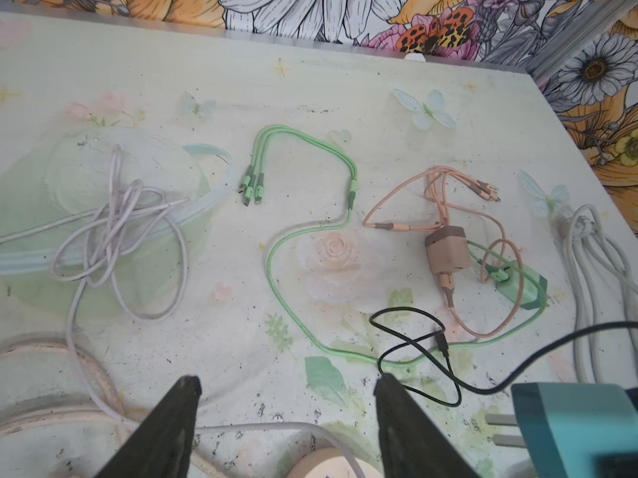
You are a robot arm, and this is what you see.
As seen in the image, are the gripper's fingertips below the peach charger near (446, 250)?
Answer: Yes.
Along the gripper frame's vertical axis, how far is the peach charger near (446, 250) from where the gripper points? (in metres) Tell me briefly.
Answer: It's 0.086 m down in the gripper's frame.
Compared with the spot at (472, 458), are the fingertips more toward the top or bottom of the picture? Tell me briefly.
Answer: The fingertips are closer to the top edge than the spot at (472, 458).
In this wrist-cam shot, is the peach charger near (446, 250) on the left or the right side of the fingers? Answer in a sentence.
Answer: Horizontally, the peach charger near (446, 250) is offset from the gripper to the right.
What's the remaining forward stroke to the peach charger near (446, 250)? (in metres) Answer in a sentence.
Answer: Ignoring sideways offset, the peach charger near (446, 250) is ahead of the fingertips along the tool axis by 0.225 m.
